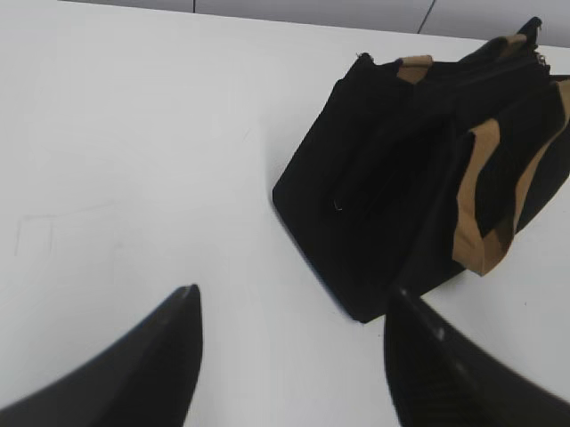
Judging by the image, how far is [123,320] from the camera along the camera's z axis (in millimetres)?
359

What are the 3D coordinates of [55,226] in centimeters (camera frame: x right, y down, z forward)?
(-21.2, 2.4, 40.2)

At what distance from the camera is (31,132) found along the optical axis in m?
0.465

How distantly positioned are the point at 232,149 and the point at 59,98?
205mm

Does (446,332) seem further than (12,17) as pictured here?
No

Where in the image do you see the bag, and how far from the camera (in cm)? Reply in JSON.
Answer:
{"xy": [401, 187], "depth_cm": 31.4}

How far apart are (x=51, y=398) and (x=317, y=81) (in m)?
0.566

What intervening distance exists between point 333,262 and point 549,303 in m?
0.223

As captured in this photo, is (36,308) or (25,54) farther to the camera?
(25,54)

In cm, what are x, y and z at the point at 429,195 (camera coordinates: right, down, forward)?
(9.6, -0.4, 29.9)

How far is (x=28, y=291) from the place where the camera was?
0.362m

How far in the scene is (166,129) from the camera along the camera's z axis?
498 mm

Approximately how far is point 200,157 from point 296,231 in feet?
0.478

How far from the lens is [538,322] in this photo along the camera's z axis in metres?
0.414

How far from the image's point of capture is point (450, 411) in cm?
7.7

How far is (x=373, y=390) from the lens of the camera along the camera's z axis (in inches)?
13.95

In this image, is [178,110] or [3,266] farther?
[178,110]

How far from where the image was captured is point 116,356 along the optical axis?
81 mm
